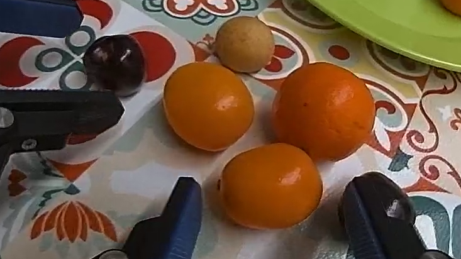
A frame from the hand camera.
Question: Is the mandarin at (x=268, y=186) thinner than 0.01 meters across?
Answer: no

Question: Does the orange at (x=324, y=109) need to move down or up in the image so that it reaches the green plate at (x=405, y=19)?
Answer: up

Question: With the dark fruit at (x=115, y=61) as the fixed target, is the orange at (x=324, y=109) moved down or up in the image?
Answer: up

Question: If the orange at (x=324, y=109) were pushed to the green plate at (x=405, y=19), would it move closer to the viewer or farther from the viewer?
Answer: farther

Question: Given the dark fruit at (x=115, y=61), is the green plate at (x=405, y=19) left or right of it in the image?
Answer: right

Question: Which way, right or left, should the orange at (x=324, y=109) be shifted to be centred horizontally in the image?
Answer: left

Question: Does sliding the green plate at (x=405, y=19) across to the mandarin bring it closer to the camera or take it farther from the camera?
Answer: closer

Question: Horizontally in the image, is the mandarin on the left or the right of the dark fruit at (x=115, y=61)?
Answer: right

